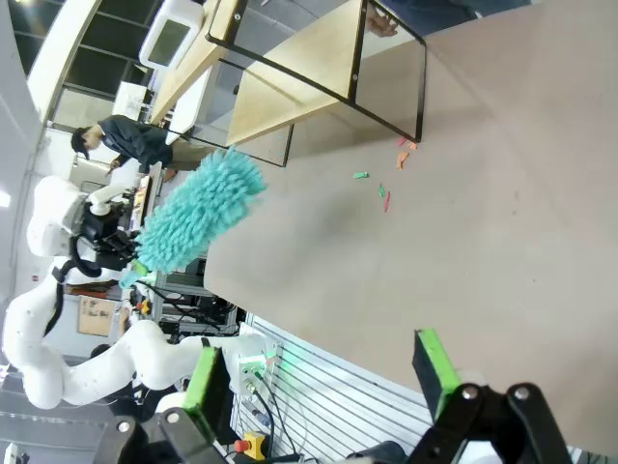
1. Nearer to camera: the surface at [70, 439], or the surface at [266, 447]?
The surface at [266, 447]
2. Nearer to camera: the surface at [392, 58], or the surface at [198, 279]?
The surface at [392, 58]
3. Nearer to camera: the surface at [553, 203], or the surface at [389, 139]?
The surface at [553, 203]
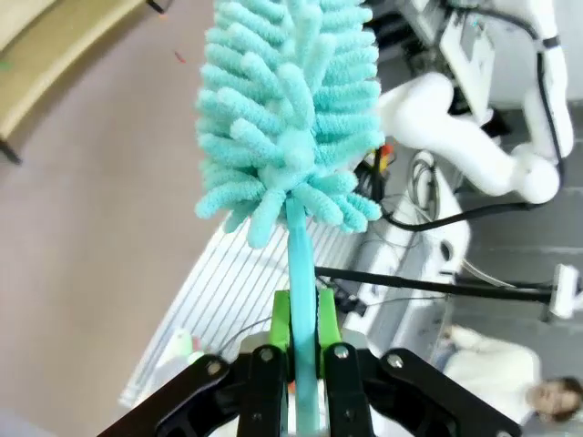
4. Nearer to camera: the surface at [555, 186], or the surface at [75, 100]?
The surface at [75, 100]
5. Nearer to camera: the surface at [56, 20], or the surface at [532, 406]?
The surface at [56, 20]
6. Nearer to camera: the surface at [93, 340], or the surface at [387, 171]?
The surface at [93, 340]
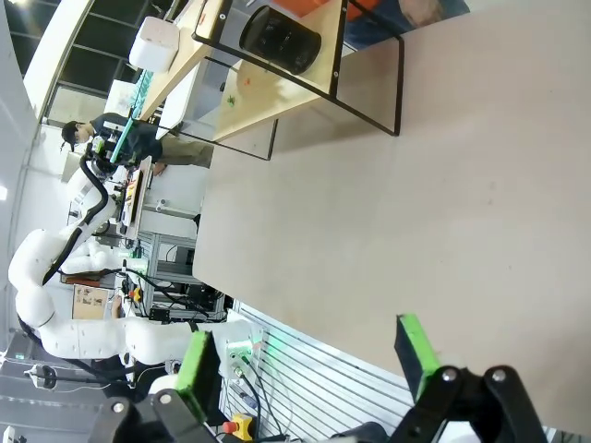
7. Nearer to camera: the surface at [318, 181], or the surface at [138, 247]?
The surface at [318, 181]
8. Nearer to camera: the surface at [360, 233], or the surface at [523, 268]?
The surface at [523, 268]
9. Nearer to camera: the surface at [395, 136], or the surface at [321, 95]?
The surface at [321, 95]
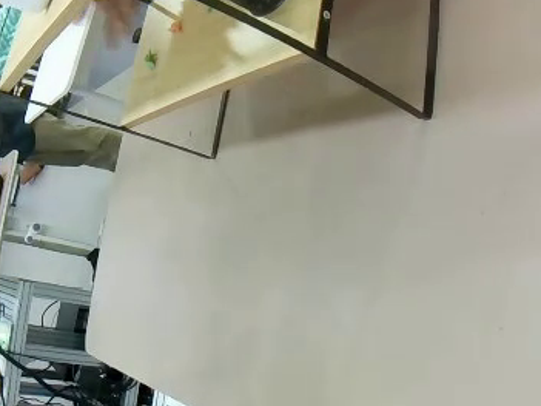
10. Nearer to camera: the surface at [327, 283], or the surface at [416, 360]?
The surface at [416, 360]
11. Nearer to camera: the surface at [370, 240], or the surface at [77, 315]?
The surface at [370, 240]
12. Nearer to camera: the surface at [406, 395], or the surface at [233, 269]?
The surface at [406, 395]
